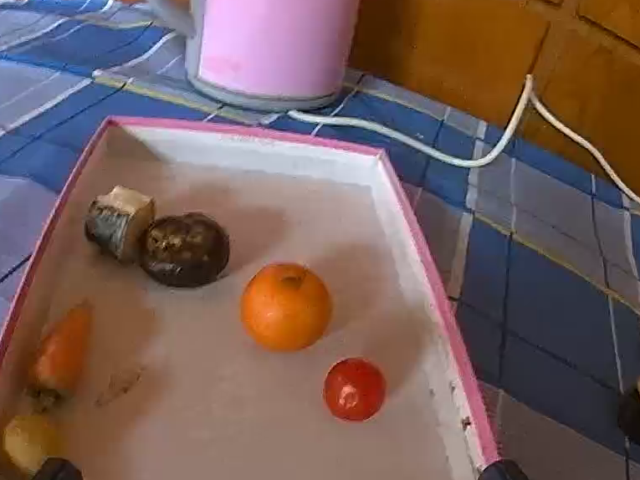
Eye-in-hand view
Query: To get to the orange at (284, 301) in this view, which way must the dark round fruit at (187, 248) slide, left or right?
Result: right
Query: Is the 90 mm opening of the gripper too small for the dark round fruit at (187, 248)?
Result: no
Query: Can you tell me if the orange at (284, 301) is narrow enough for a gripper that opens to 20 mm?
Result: no
